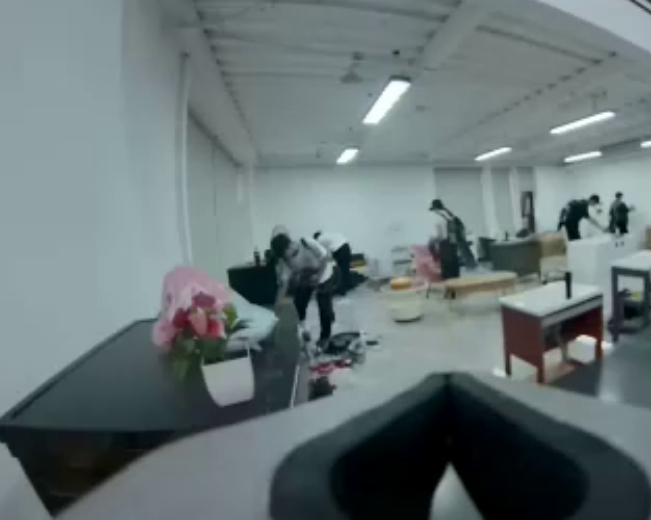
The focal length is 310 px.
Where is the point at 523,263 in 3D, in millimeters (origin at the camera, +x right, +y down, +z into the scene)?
(3152, 121, 4401)

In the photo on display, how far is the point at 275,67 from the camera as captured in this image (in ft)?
9.12

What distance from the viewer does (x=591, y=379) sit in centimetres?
130.2

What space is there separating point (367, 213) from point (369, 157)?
1021 millimetres

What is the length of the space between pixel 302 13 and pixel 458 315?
363.0 centimetres

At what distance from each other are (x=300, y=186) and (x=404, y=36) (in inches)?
146.81

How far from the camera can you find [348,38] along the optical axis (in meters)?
2.25

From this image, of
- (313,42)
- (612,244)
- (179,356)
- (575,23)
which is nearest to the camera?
(179,356)

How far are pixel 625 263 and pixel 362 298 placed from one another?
3973 millimetres

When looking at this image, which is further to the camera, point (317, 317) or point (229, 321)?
point (317, 317)

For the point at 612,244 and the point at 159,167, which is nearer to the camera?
the point at 159,167

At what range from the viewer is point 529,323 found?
4.972ft

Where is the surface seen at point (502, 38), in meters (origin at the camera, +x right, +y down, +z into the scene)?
(1.388, -1.915, 1.971)

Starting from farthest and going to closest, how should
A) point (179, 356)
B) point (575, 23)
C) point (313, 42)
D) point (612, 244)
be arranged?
point (612, 244) → point (313, 42) → point (575, 23) → point (179, 356)

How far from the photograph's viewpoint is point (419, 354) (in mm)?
2870

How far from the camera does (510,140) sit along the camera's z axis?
4.31 metres

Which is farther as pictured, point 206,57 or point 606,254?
point 606,254

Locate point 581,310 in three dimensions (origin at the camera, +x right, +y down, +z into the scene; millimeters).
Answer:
(1463, 356, 1437)

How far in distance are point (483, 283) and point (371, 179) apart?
9.740 feet

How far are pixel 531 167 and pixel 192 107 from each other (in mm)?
5216

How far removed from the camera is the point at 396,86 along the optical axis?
2.46 m

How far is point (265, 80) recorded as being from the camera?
3051mm

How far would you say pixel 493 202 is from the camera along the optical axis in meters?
4.71
